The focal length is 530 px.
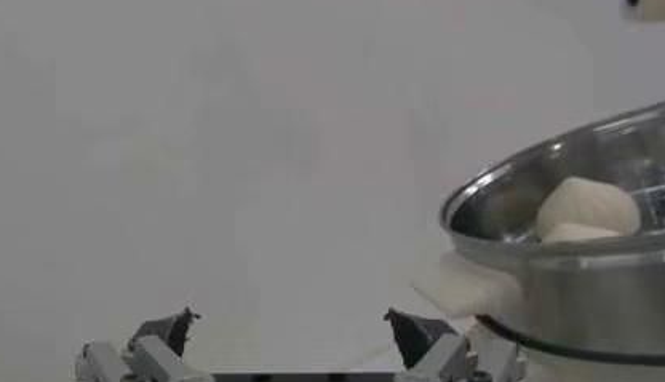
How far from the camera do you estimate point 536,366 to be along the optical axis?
0.358m

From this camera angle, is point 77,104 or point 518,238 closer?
point 518,238

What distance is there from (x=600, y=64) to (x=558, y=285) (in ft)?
1.760

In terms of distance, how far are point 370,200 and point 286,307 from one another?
0.177 metres

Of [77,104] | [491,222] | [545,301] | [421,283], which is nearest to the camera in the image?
[545,301]

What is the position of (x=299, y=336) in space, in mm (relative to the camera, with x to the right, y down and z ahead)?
(-45, 193, 697)

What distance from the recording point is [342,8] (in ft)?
2.150

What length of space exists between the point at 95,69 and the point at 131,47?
5.0cm

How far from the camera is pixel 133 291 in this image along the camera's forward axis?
2.060 feet

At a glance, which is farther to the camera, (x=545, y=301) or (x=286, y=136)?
(x=286, y=136)

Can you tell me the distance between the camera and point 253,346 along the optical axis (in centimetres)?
68.1

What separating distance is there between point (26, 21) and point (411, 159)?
49.3 cm

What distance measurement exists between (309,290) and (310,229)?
8.1cm

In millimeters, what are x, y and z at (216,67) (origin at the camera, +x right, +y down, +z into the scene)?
(-140, -148, 623)

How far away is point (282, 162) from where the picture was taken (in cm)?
66.0

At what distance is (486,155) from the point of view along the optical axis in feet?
2.402

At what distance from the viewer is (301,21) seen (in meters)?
0.644

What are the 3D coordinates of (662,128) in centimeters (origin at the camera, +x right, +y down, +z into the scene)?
(28.0, -5.3, 48.9)

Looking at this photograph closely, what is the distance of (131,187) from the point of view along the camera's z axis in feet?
2.007

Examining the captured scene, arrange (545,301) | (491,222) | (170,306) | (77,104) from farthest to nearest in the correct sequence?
(170,306)
(77,104)
(491,222)
(545,301)

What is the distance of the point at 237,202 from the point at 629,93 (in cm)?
54.9

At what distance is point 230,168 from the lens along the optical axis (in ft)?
2.110

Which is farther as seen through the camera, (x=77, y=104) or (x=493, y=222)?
(x=77, y=104)
